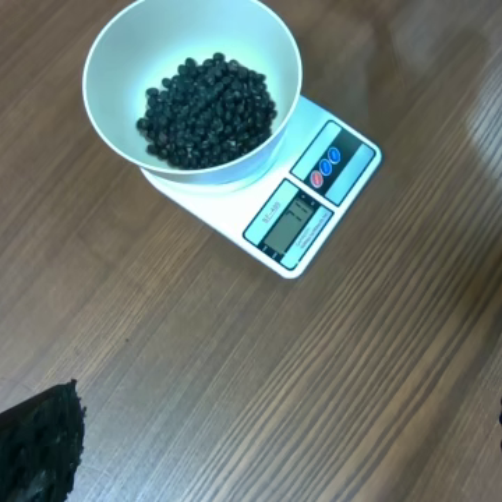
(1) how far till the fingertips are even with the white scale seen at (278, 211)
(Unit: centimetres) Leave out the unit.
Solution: 30.7
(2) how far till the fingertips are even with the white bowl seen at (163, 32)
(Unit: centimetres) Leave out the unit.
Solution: 35.9
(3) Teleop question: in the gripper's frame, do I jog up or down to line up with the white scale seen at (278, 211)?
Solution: down
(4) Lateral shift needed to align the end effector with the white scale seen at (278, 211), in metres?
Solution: 0.022 left
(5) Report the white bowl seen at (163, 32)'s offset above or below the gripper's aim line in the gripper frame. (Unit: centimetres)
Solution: 7.2 up
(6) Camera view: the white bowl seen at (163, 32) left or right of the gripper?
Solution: left
